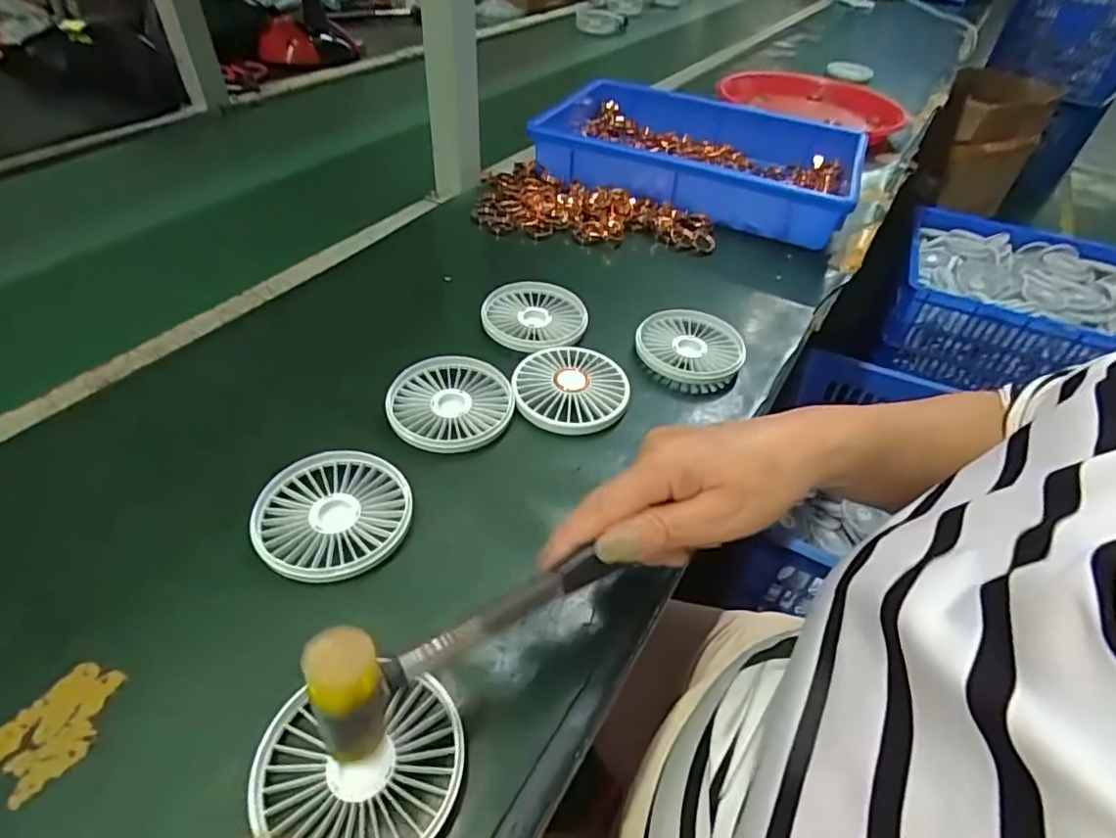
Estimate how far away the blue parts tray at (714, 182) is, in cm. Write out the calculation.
Edges: (527, 122), (860, 195)
True size ≈ 42.5 cm
Size in the image = √((860 − 527)² + (195 − 122)²) = 341 px
Focal length ≈ 590 px
Distance from the camera = focal length × true size ÷ size in the image = 590 × 42.5 ÷ 341 = 73.5 cm
